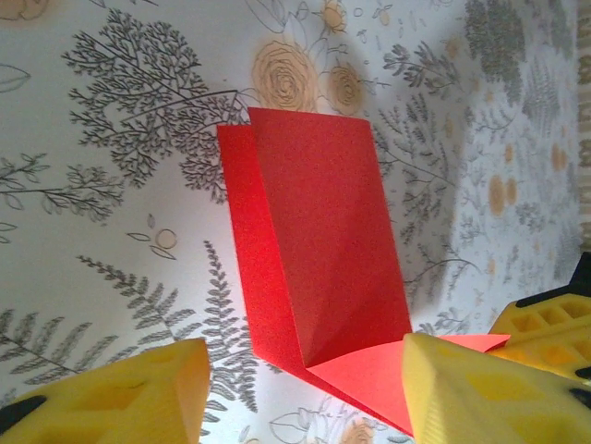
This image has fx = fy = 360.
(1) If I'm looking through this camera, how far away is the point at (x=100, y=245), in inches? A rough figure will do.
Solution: Around 5 inches
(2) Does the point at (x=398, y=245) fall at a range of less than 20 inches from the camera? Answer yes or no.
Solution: Yes
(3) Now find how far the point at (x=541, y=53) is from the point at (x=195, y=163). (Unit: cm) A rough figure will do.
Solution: Around 49 centimeters
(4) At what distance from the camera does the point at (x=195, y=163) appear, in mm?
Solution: Around 138 millimeters
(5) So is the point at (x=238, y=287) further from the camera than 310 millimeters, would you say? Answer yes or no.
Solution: No
